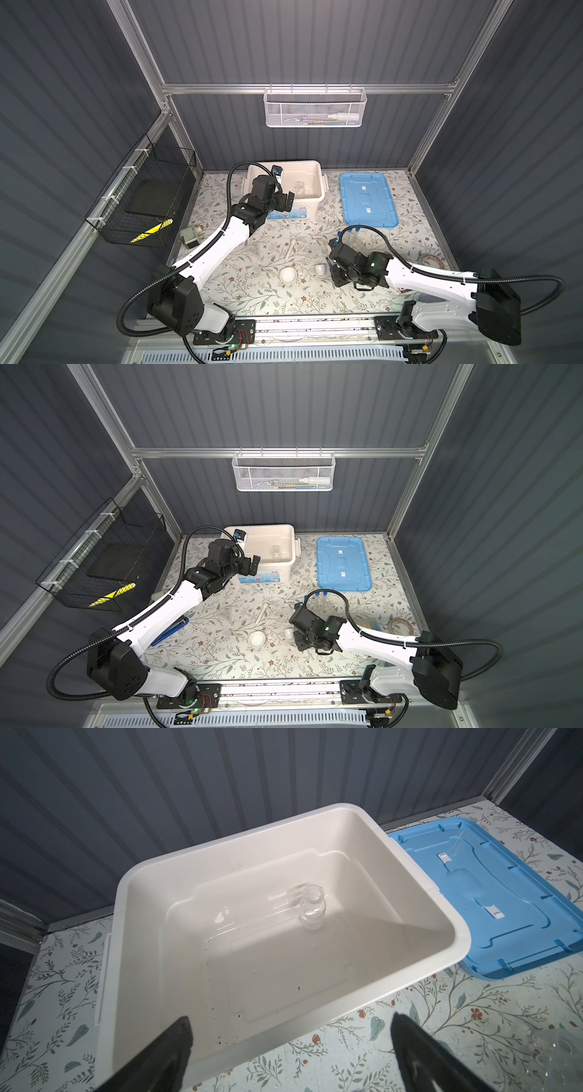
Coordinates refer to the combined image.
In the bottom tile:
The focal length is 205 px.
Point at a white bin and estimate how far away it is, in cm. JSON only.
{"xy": [347, 816], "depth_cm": 29.4}
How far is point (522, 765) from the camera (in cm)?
52.1
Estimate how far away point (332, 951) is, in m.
0.358
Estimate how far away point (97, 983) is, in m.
0.359
